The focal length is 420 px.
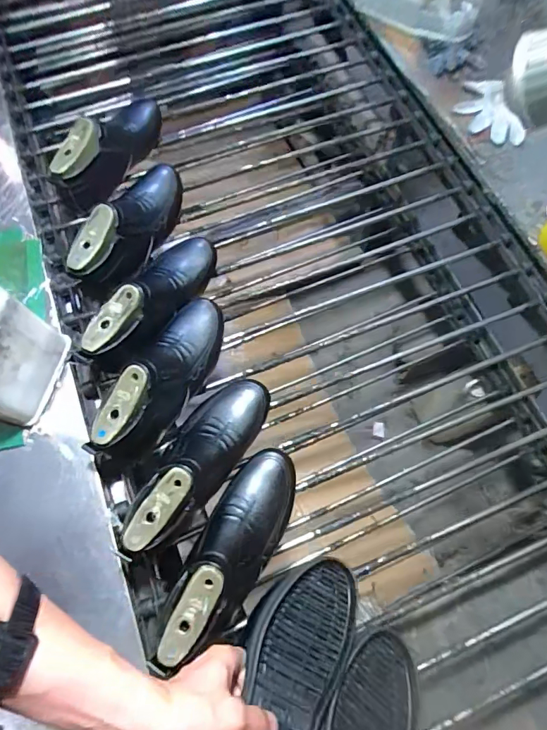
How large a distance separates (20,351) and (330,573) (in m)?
0.488

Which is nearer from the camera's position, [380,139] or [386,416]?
[380,139]

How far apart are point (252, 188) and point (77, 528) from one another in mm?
985

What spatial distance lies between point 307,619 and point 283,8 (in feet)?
4.066

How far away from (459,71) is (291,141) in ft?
1.652

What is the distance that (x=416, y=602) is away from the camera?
0.578 meters

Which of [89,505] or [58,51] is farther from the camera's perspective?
[58,51]

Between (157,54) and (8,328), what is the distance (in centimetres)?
86.8

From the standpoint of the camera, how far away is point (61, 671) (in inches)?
12.22

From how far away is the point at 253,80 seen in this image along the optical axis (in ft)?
3.610

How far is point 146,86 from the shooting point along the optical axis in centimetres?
112.0

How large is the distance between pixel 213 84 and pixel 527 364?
1.085 metres

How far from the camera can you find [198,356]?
642mm

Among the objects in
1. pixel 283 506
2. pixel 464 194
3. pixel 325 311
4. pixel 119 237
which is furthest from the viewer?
pixel 325 311

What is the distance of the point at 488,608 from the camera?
0.638 metres

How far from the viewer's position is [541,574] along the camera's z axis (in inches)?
26.19

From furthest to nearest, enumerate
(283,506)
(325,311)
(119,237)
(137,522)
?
(325,311), (119,237), (283,506), (137,522)

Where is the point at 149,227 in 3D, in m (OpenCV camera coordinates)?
(-0.218, -0.240, 0.733)

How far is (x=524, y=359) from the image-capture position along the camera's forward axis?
1.093m

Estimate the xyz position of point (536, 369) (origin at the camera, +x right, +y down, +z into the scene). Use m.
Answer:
(0.677, 0.013, 1.091)

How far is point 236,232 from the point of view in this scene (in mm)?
1230

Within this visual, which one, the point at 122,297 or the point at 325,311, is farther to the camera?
the point at 325,311

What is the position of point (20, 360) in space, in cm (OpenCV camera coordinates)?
(-33.0, -0.6, 53.9)
